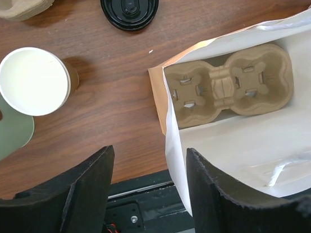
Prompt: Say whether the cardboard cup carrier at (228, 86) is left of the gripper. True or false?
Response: False

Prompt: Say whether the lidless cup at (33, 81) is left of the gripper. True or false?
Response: True

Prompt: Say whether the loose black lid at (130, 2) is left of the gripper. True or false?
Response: True

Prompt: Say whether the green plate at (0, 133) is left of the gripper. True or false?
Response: True

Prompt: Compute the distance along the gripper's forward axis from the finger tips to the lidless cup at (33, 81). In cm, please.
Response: Approx. 14.2 centimetres

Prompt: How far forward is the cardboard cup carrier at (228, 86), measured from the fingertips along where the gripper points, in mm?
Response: Approx. 189 millimetres

